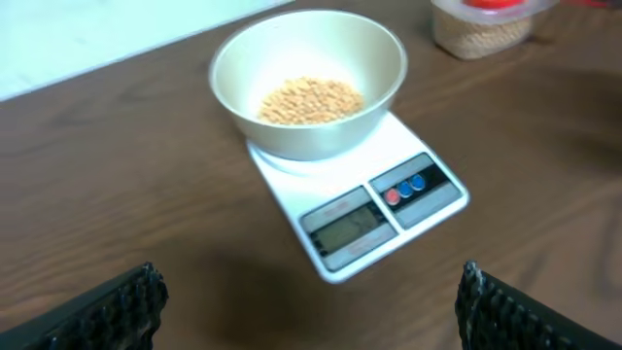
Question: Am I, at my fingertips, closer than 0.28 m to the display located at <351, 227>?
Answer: Yes.

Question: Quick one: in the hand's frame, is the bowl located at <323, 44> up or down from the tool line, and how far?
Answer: 0.050 m up.

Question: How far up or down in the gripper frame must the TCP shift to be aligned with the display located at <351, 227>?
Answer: 0.084 m down.

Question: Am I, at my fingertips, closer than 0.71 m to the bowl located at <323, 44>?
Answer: Yes.

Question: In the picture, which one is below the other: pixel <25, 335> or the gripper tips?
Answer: Pixel <25, 335>.

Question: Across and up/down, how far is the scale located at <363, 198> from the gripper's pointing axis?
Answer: 0.045 m right; 0.069 m down.

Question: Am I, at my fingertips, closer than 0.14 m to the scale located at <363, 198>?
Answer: No.

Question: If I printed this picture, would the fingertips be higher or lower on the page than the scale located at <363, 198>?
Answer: Lower.

